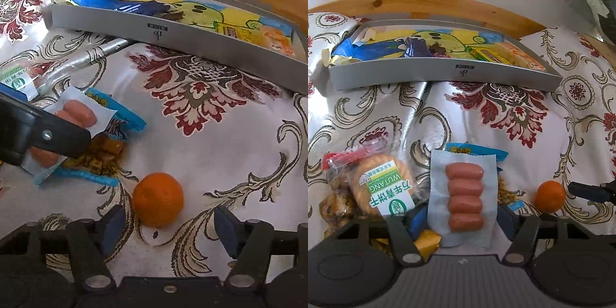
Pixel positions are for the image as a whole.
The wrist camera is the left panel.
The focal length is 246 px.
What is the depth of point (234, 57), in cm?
23.9
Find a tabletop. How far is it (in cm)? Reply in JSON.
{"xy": [233, 139], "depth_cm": 20.1}
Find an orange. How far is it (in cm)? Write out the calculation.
Position in the image: (158, 199)
Edge pixels: (139, 219), (177, 181)
Size in the image = sqrt((177 - 139)^2 + (219 - 181)^2) = 54 px
Physical size: about 3.7 cm
Depth = focal length * physical size / size in the image = 246 * 3.7 / 54 = 16.9 cm
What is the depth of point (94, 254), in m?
0.066
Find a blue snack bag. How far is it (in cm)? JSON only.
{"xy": [102, 155], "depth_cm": 20.5}
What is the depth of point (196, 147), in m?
0.203
